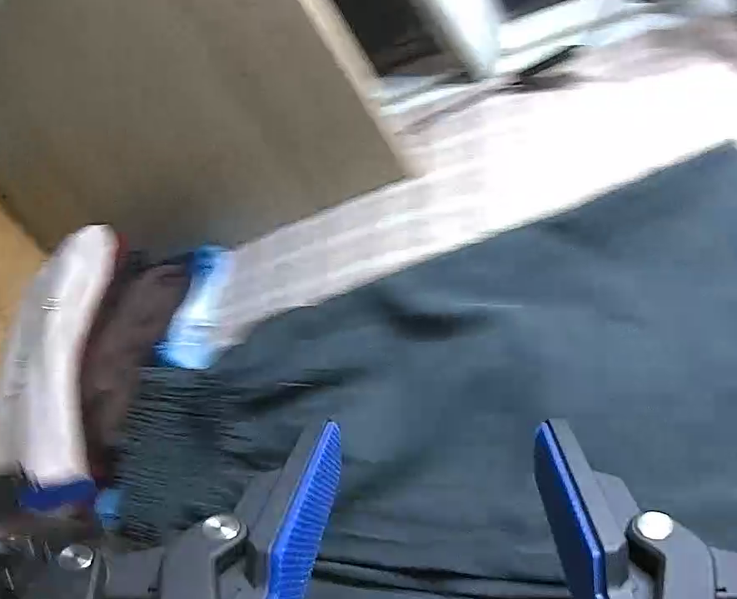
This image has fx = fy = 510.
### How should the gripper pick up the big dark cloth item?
Pinch a fold or an edge of the fabric between the jaws and lift it slowly.

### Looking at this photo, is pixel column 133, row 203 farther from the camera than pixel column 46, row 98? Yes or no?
Yes.

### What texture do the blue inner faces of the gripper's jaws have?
Fine ridges

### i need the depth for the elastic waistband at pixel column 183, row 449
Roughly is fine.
33 centimeters.

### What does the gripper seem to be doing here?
Handling or folding clothes

